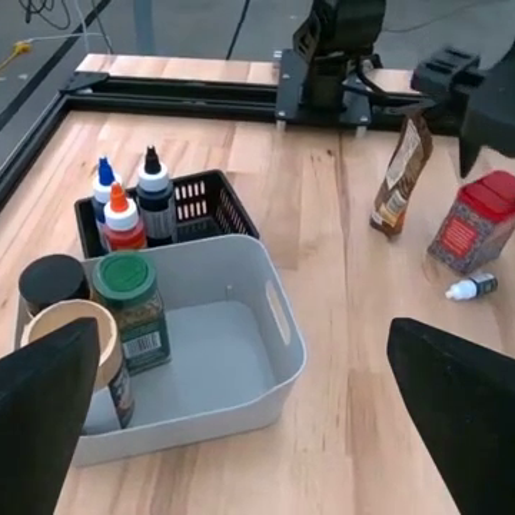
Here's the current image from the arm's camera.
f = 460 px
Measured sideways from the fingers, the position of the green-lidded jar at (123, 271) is 3 inches left.
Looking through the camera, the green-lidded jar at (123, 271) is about 13 inches away.
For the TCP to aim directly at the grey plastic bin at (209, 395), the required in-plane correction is 0 inches left and 7 inches down.
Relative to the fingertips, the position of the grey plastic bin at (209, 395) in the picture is lower.
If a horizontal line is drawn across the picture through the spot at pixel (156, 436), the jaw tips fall above it.
